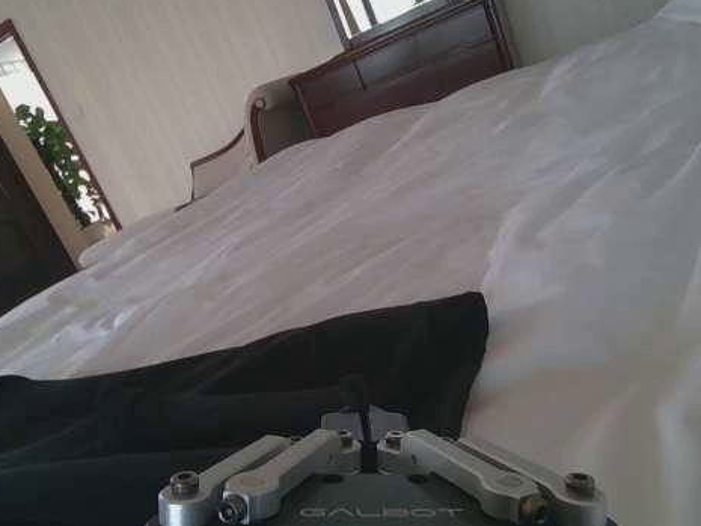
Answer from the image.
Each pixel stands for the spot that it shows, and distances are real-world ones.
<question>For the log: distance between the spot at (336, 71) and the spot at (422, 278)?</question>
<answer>About 2.93 metres.</answer>
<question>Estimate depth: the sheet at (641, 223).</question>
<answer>About 0.38 metres.</answer>
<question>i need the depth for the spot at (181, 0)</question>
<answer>About 3.81 metres.</answer>
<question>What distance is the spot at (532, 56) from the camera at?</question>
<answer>About 3.30 metres.</answer>
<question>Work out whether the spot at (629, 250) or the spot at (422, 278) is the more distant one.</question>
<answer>The spot at (422, 278).</answer>
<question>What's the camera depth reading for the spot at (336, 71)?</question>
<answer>About 3.20 metres.</answer>
